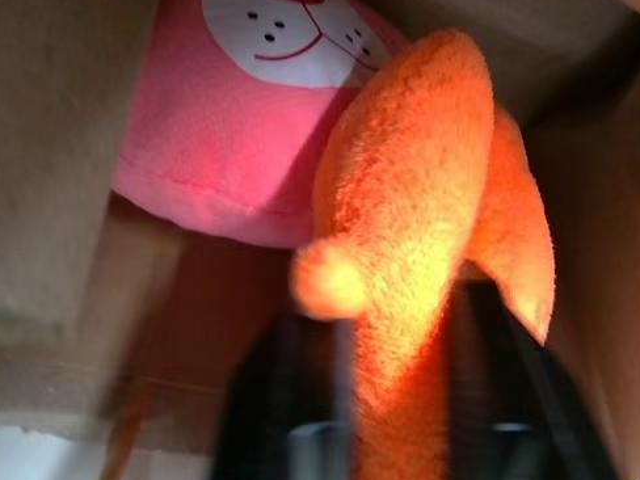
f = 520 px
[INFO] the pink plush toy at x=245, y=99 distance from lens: 11.1 centimetres
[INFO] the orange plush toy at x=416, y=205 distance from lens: 8.2 centimetres
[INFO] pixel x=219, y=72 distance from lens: 11.4 centimetres
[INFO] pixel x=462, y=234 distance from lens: 8.4 centimetres
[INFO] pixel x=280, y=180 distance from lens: 10.9 centimetres
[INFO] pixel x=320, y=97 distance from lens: 11.6 centimetres
